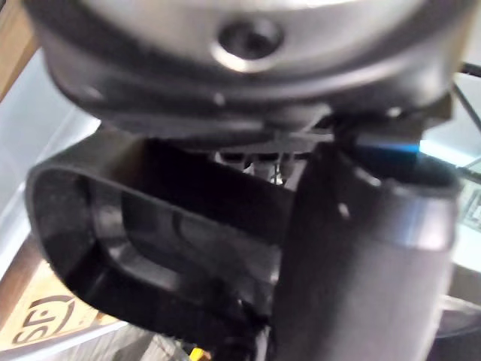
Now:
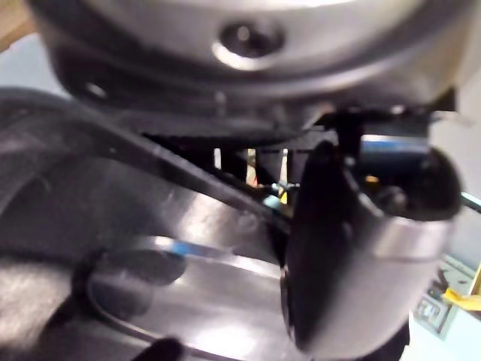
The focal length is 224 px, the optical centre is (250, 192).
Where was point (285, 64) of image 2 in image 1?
moved
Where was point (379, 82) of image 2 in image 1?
on the gripper
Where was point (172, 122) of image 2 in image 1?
on the gripper
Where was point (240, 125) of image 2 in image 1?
on the gripper
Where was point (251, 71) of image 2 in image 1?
moved
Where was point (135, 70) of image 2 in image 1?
on the gripper
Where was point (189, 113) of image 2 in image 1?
on the gripper
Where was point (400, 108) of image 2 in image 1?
on the gripper
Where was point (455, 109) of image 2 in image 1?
on the gripper
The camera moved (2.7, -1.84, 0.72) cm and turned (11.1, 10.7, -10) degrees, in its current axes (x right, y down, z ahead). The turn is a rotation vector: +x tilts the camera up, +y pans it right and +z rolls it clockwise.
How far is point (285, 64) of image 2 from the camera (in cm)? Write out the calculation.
In image 1: it moved, so can't triangulate
Depth ~ 4.3 cm
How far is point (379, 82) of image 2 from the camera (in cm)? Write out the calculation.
In image 1: it moves with the camera, so can't triangulate
Depth ~ 4.4 cm
